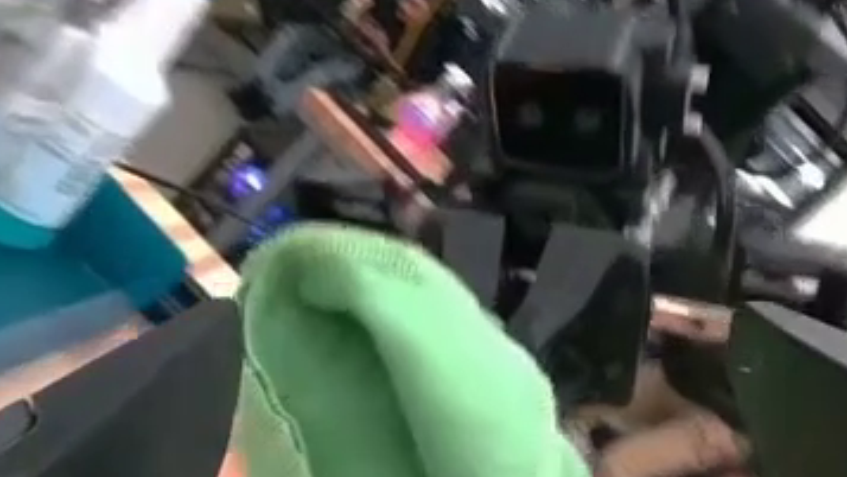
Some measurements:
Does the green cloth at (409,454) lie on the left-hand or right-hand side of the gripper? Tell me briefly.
The green cloth at (409,454) lies to the gripper's left.
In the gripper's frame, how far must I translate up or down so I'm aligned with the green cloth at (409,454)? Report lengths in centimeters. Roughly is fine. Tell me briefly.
Shift 3cm down.
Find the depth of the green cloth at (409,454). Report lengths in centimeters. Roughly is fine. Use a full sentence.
In this image, the depth of the green cloth at (409,454) is roughly 13cm.
